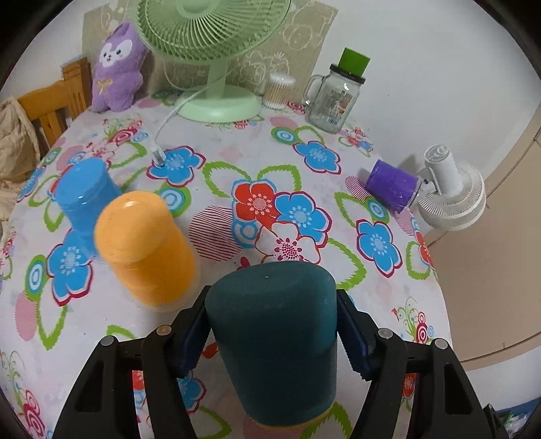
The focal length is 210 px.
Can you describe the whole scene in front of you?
A table with a colourful flowered covering holds several plain cups, a green fan, a glass jar with a green lid and a purple plush toy. Black gripper fingers reach in from the bottom edge around a dark teal cup. A wooden chair stands behind the table on the left, and a white fan is off to the right.

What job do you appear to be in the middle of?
Moving cups on a table

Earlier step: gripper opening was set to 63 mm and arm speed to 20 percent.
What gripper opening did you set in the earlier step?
The gripper opening was set to 63 mm.

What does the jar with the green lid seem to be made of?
Its body looks like clear glass.

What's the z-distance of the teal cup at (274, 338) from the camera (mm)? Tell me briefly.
The teal cup at (274, 338) appears at a camera distance of 78 mm.

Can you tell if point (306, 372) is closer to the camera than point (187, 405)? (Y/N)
Y

